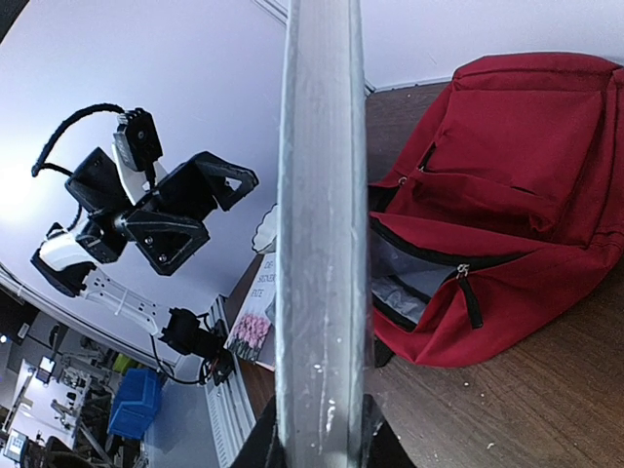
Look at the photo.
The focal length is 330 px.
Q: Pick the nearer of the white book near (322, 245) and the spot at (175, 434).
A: white book near (322, 245)
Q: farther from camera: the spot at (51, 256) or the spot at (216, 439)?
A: spot at (216, 439)
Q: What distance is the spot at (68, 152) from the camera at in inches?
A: 25.0
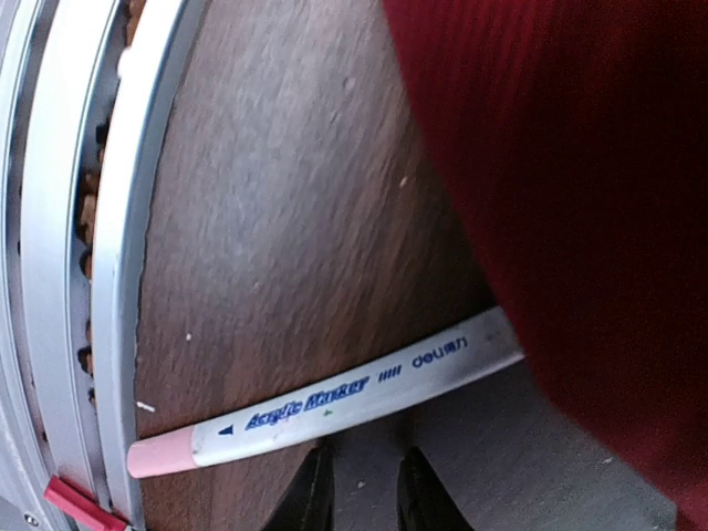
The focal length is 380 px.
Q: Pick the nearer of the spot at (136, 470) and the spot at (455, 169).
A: spot at (455, 169)
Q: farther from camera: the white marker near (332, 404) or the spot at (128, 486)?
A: spot at (128, 486)
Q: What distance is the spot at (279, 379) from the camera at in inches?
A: 3.5
